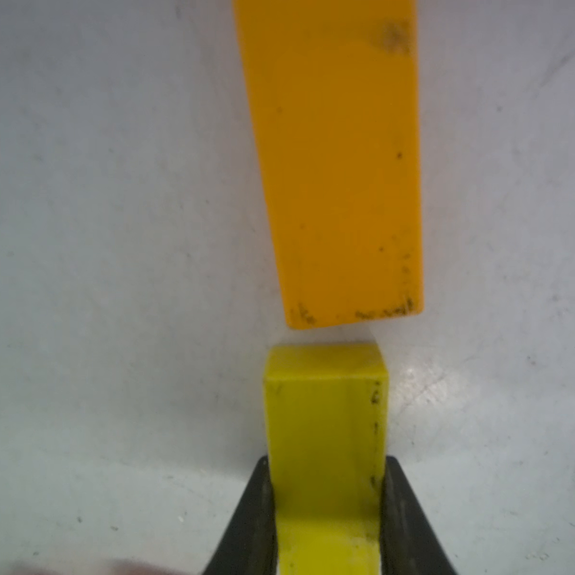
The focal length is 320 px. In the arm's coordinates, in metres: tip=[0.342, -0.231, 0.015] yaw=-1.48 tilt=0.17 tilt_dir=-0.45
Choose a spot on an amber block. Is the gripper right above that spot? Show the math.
Amber block: pixel (335, 159)
Going straight down, the gripper lands at: (324, 471)
Error right in the picture: about 0.001 m
Error up in the picture: about 0.080 m
Picture right, in the arm's axes = (cos(yaw), sin(yaw)) = (cos(-1.48), sin(-1.48)) = (0.091, -0.996)
Picture up, in the arm's axes = (-sin(yaw), cos(yaw)) = (0.996, 0.091)
Move = error right * picture right + error up * picture up = 0.001 * (0.091, -0.996) + 0.080 * (0.996, 0.091) = (0.080, 0.006) m
Target = tip + move = (0.342, -0.231) + (0.080, 0.006) = (0.422, -0.225) m
Distance to move = sqrt(0.080^2 + 0.006^2) = 0.080 m
Lined up (within 0.02 m)? 0.080 >= 0.02, so no
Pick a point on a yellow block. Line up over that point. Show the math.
Yellow block: pixel (326, 397)
Going straight down, the gripper lands at: (324, 471)
Error right in the picture: about -0.001 m
Error up in the picture: about 0.034 m
Picture right, in the arm's axes = (cos(yaw), sin(yaw)) = (cos(-1.48), sin(-1.48)) = (0.091, -0.996)
Picture up, in the arm's axes = (-sin(yaw), cos(yaw)) = (0.996, 0.091)
Move = error right * picture right + error up * picture up = -0.001 * (0.091, -0.996) + 0.034 * (0.996, 0.091) = (0.034, 0.004) m
Target = tip + move = (0.342, -0.231) + (0.034, 0.004) = (0.376, -0.227) m
Distance to move = sqrt(0.034^2 + 0.004^2) = 0.034 m
Lined up before moving (within 0.02 m)? 0.034 >= 0.02, so no
